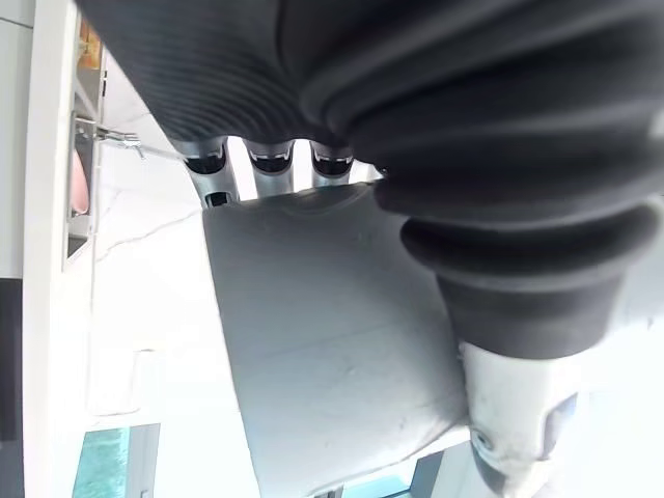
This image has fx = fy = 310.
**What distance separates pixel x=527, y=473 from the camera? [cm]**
Approx. 8.0 centimetres

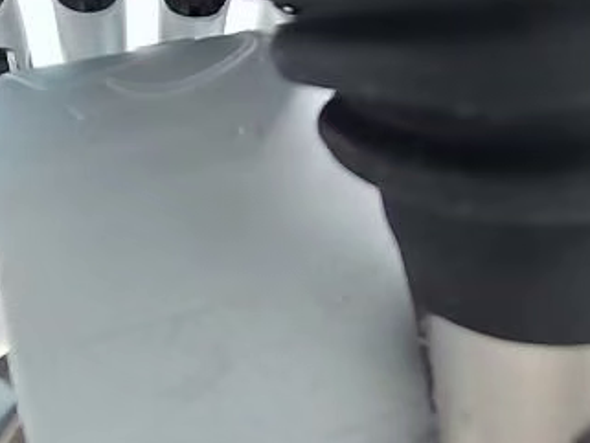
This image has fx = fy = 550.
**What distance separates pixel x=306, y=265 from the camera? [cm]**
Approx. 8.5 centimetres

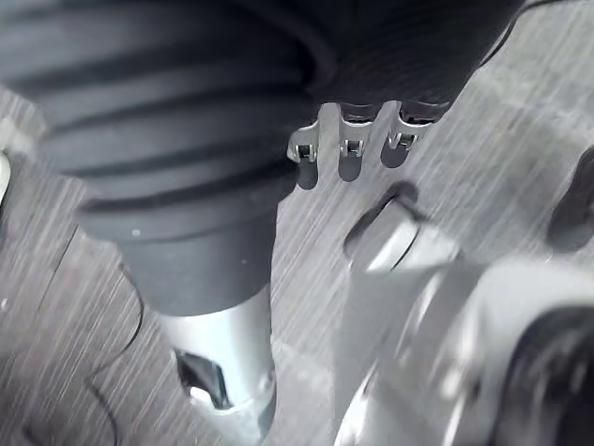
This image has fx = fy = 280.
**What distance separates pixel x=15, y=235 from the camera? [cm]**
Approx. 65.4 centimetres

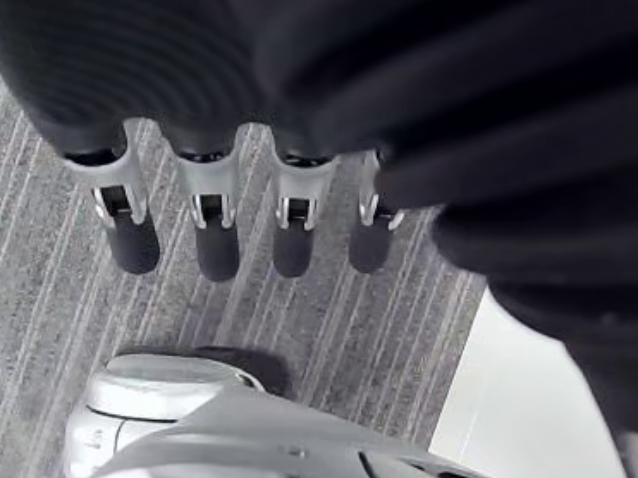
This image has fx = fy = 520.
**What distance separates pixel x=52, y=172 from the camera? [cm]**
Approx. 53.9 centimetres

